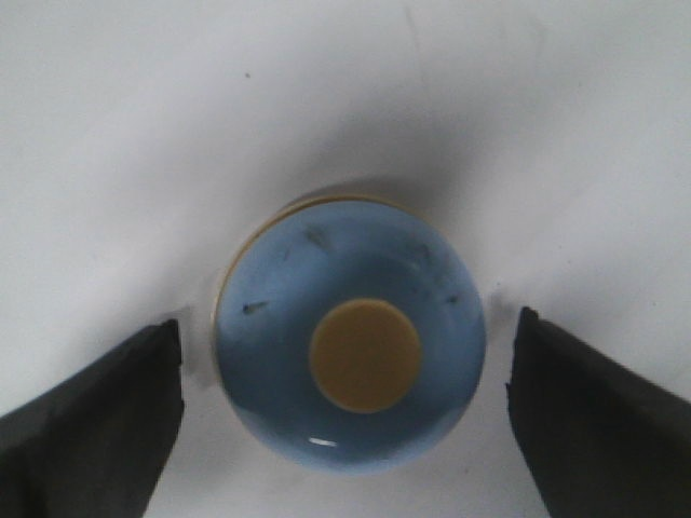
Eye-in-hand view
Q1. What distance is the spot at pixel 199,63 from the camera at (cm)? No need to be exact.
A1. 13

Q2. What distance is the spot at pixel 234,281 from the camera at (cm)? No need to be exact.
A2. 11

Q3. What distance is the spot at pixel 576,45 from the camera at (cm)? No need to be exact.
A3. 14

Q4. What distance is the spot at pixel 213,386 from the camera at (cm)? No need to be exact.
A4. 13

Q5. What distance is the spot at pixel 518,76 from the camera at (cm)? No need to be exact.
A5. 14

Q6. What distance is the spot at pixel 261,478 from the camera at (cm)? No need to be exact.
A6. 13

